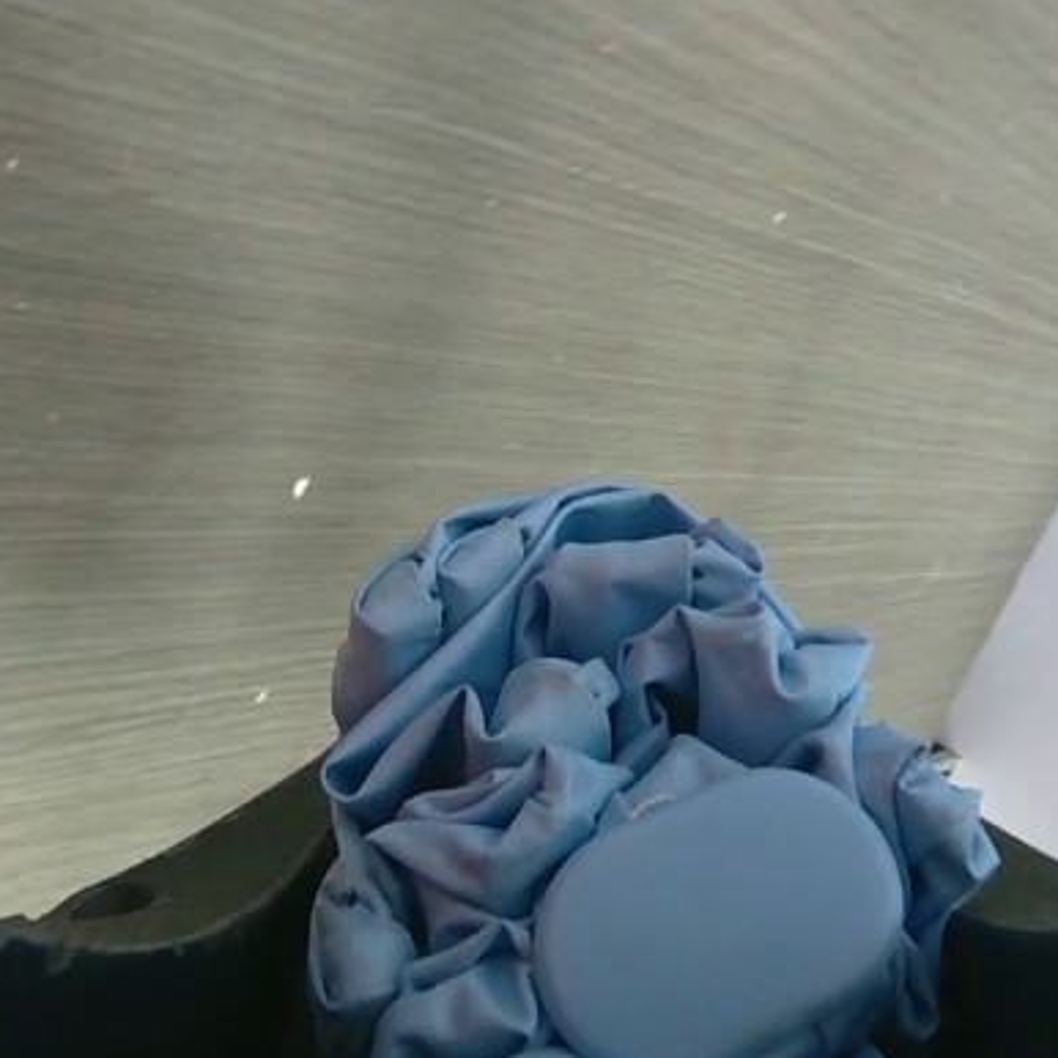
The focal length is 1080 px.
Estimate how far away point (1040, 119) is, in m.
0.417
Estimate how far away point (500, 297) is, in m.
0.278
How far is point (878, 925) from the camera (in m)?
0.078
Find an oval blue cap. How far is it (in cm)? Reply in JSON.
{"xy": [708, 930], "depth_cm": 7.9}
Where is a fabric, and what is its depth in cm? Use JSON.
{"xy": [582, 656], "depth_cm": 10.3}
